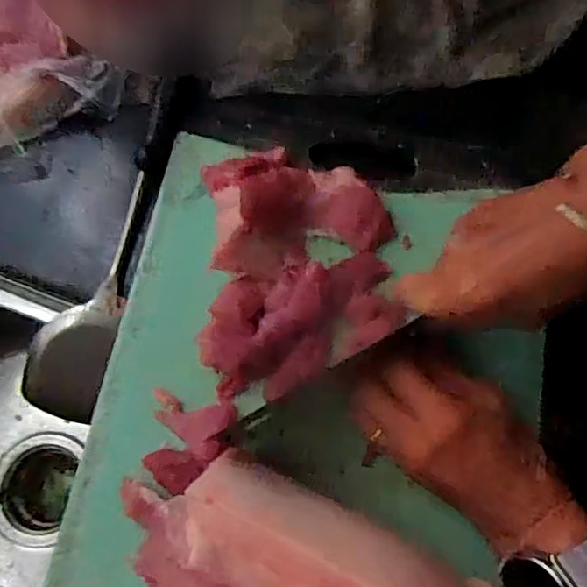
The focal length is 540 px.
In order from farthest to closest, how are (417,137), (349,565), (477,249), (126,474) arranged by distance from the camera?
1. (417,137)
2. (126,474)
3. (477,249)
4. (349,565)

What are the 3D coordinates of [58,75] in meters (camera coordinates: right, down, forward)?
(-0.182, -0.169, 0.410)

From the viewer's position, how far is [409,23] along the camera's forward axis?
44.3cm

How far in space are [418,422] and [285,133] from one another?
25.1cm

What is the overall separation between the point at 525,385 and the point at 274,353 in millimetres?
156

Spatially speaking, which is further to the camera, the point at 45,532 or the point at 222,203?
the point at 45,532

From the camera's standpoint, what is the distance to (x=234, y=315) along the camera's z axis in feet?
1.165

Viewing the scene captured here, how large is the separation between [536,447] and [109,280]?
1.002ft

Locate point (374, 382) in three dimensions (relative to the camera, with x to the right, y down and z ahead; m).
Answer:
(0.050, 0.055, 0.334)

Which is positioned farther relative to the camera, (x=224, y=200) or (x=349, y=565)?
(x=224, y=200)

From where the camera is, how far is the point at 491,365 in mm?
333

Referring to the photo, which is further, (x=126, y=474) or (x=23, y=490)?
(x=23, y=490)

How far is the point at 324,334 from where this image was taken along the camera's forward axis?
36.7cm

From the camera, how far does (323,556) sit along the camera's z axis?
0.863 feet

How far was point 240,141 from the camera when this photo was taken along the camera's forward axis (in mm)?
427

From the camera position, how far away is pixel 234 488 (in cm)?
28.4

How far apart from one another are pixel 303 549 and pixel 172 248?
0.232 m

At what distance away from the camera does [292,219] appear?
0.395 metres

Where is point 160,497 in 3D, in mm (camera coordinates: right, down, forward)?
(-84, 128, 340)

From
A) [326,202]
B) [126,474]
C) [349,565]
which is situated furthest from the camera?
[326,202]

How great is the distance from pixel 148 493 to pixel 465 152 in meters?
0.345

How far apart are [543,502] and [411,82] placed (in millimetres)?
333

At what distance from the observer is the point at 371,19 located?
441mm
